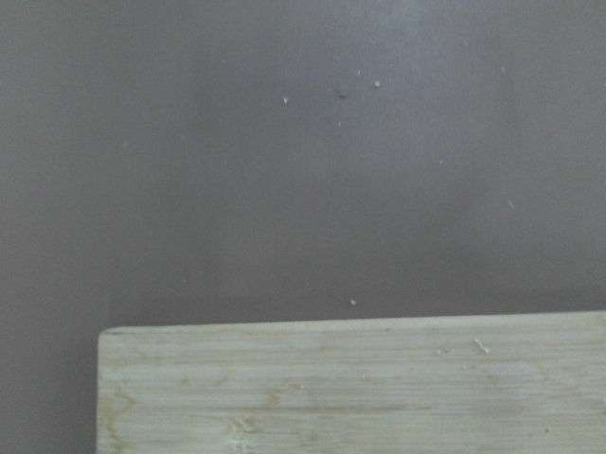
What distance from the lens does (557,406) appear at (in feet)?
0.63

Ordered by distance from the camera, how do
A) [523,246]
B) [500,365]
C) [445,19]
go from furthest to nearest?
[445,19] > [523,246] > [500,365]

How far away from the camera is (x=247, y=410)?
20.8 centimetres

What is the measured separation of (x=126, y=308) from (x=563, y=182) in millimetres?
240

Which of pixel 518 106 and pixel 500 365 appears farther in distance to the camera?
pixel 518 106

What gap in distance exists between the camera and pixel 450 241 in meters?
0.23

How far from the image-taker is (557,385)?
19.4 cm

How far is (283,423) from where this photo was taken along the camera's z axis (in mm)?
205

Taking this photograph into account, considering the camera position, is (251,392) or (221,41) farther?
(221,41)

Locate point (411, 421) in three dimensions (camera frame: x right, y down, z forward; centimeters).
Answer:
(4.9, 8.9, 19.9)

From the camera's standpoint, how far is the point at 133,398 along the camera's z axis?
0.707ft

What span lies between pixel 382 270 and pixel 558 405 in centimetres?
9.8

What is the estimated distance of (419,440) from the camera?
0.20 meters

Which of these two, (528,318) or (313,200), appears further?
(313,200)

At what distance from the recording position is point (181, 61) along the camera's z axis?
10.13 inches

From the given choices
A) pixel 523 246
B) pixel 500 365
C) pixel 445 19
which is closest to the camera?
pixel 500 365

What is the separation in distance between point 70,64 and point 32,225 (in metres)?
0.10

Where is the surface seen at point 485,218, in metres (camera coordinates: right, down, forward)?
(0.093, -0.004, 0.224)

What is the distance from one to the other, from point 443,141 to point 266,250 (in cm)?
11.1

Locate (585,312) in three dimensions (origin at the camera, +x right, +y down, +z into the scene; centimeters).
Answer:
(13.1, 4.1, 20.3)

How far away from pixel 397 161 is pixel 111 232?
0.16 metres

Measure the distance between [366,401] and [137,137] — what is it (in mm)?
190

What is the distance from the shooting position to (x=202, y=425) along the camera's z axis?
0.21m
